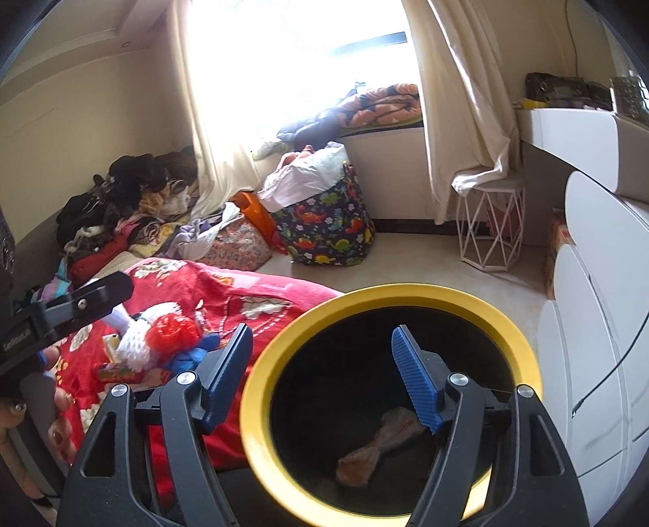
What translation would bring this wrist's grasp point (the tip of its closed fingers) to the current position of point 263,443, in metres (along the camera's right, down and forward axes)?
(-0.050, 0.108, 0.032)

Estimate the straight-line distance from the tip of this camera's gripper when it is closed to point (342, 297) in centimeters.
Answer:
17.7

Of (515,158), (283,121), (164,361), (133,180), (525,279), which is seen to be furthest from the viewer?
(283,121)

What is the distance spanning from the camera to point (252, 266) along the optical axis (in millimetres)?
1574

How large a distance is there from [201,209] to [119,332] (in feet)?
5.196

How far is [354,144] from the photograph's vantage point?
1.326m

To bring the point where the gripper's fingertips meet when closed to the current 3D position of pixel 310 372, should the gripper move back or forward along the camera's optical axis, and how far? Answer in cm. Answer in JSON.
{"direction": "forward", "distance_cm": 14.9}

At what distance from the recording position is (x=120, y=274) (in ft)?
0.375

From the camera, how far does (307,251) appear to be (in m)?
1.358

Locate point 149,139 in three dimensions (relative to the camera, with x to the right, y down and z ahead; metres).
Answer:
(-1.845, -1.353, 1.904)

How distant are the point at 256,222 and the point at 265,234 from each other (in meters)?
0.113

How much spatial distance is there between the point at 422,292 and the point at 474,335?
0.082 meters

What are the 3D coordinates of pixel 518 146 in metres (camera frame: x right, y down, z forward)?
(0.873, -0.535, 0.755)

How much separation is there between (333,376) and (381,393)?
0.101 m

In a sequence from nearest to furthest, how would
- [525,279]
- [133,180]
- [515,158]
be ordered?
[515,158]
[525,279]
[133,180]

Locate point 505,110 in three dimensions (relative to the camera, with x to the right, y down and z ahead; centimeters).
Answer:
(77.9, -66.9, 68.3)

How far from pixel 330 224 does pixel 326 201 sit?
0.122 metres

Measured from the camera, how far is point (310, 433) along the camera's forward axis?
256 millimetres

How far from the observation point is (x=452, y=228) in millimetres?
1301

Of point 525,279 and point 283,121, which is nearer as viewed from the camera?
point 525,279

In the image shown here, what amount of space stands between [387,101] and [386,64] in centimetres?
81.0

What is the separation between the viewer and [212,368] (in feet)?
0.288

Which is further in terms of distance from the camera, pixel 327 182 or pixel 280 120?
pixel 280 120

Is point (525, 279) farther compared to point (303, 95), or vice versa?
point (303, 95)

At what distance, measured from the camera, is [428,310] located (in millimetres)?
272

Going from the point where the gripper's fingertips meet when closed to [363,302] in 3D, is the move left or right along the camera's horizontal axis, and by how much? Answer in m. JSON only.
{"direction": "right", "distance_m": 0.048}

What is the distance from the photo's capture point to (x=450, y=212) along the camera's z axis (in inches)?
45.11
